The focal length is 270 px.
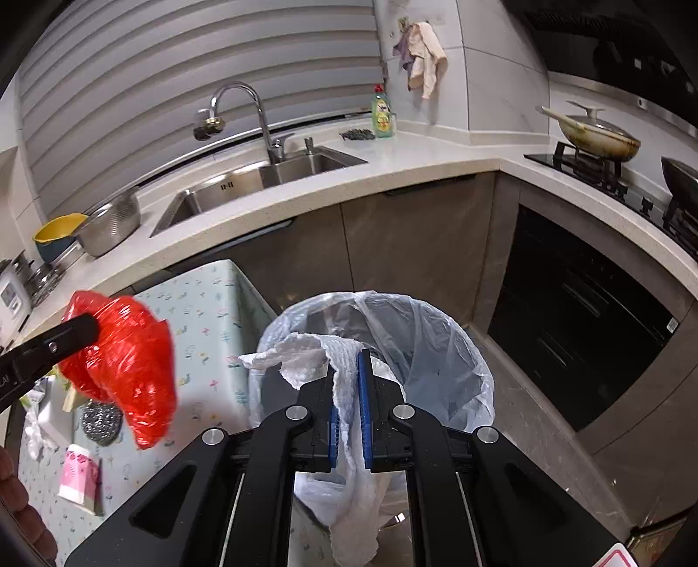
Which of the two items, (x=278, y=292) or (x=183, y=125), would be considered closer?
(x=278, y=292)

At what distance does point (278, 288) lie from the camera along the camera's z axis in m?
0.620

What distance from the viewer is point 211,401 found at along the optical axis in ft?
0.827

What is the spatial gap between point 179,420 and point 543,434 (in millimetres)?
1108

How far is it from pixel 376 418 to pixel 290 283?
22.47 inches

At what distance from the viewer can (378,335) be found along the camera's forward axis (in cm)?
37.0

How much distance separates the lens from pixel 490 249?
84.7 centimetres

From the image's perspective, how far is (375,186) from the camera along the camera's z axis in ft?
1.808

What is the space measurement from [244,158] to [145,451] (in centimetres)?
98.4

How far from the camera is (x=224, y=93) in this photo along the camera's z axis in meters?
0.729

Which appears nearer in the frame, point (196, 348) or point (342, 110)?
point (196, 348)

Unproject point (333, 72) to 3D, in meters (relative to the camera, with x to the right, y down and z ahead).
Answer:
(-0.070, -0.901, 0.833)

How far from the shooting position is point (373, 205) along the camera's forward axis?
0.591 metres

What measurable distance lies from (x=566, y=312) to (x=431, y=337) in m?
0.605

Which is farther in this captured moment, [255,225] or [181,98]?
[181,98]

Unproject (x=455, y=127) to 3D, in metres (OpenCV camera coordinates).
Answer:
(0.354, -0.559, 0.740)

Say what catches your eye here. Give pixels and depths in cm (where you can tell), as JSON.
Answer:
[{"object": "bin", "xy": [428, 349], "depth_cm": 34.8}, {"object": "pink paper cup", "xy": [79, 473]}, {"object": "white paper towel", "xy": [306, 353], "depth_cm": 11.8}]

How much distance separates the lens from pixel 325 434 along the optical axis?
0.072m
